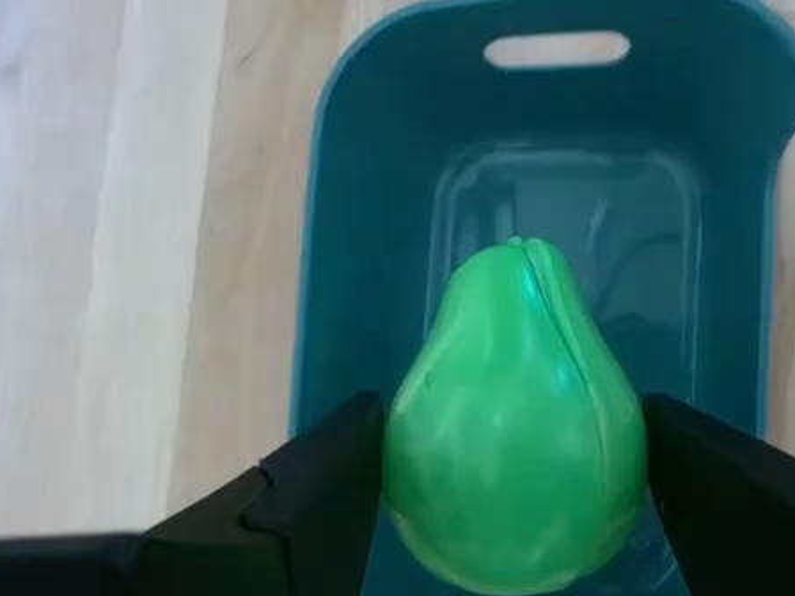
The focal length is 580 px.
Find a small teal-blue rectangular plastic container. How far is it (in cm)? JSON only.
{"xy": [609, 158], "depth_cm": 16.5}
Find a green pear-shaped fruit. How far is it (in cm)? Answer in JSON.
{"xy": [513, 458], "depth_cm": 9.0}
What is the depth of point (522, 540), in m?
0.089
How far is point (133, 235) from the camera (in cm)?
21.0
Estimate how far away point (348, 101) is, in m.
0.131
